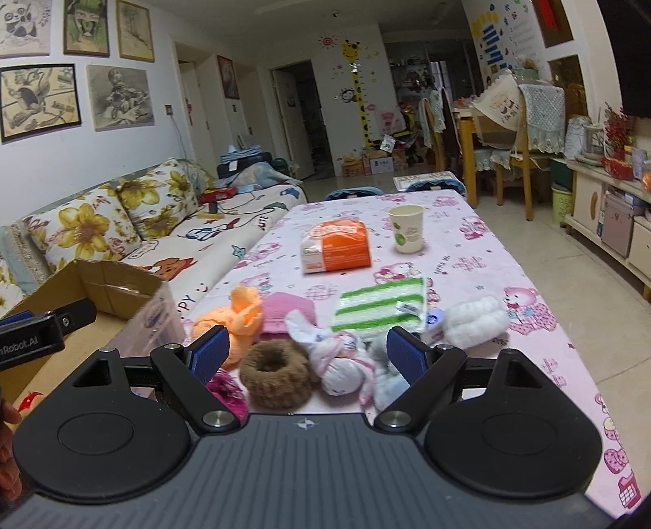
Answer right or left: where is the paper cup at (405, 217) relative to the cardboard box at (125, 292) in the photo? Right.
From the knit hat at (276, 305) to the orange tissue pack at (335, 245): what is the 3D move in camera-relative left/right, up/down and forward/back? I need it in centimetres. Right: 8.4 centimeters, up: 8.0 centimeters and forward: 12.8 centimeters.
Does the orange tissue pack at (335, 245) measure under 4.6 centimeters across? Reply YES or NO. NO.
